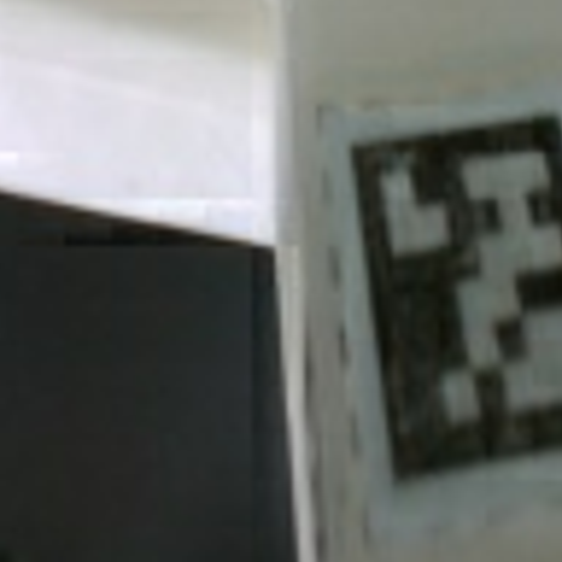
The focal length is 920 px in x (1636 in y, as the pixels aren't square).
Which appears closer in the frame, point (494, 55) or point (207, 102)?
point (494, 55)

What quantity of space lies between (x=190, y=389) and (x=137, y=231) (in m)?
0.039

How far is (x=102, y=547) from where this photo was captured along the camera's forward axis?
28.4cm

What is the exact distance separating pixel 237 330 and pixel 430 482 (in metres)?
0.155

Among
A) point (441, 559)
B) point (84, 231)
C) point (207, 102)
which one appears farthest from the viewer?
point (84, 231)

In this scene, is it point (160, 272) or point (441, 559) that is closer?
point (441, 559)

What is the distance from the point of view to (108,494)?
0.266 metres

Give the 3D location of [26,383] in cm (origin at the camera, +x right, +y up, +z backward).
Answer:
(-6.3, -1.4, -23.8)

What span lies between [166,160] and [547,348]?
8.0cm

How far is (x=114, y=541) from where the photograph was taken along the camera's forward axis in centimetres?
28.2

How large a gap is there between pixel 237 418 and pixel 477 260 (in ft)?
0.558

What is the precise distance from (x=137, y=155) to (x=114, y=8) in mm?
16

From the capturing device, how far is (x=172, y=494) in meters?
0.266

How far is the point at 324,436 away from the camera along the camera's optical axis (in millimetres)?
72

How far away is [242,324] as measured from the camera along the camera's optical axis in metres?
0.221

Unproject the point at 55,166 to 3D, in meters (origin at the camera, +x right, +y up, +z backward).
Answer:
(-0.034, 0.010, -0.144)

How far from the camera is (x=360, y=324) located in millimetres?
76

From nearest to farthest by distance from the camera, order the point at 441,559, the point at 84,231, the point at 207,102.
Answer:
1. the point at 441,559
2. the point at 207,102
3. the point at 84,231

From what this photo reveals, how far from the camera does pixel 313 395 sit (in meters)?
0.075

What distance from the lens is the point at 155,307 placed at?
21.9 centimetres

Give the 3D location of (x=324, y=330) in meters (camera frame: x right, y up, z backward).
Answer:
(0.004, -0.002, -0.075)

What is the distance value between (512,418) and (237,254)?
0.454ft

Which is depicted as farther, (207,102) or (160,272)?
(160,272)
